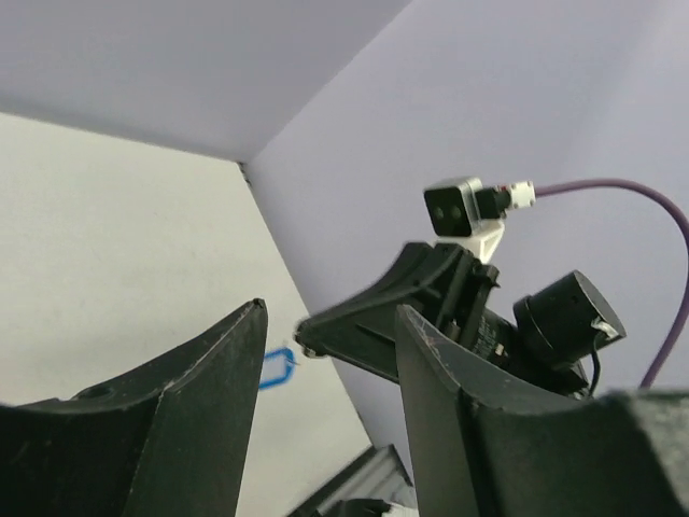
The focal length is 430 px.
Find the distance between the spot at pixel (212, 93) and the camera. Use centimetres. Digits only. 79.7
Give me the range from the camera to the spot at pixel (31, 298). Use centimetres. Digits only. 51.8
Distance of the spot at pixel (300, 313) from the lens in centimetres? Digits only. 89.9
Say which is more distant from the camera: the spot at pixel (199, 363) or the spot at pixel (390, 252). spot at pixel (390, 252)
